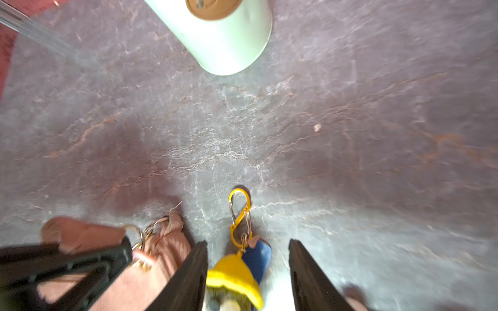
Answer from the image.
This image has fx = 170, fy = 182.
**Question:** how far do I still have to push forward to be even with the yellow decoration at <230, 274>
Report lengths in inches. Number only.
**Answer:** 0.8

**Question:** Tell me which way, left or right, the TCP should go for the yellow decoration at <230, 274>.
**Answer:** left

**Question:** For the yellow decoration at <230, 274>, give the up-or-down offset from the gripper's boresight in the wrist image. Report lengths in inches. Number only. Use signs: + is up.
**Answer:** -2.1

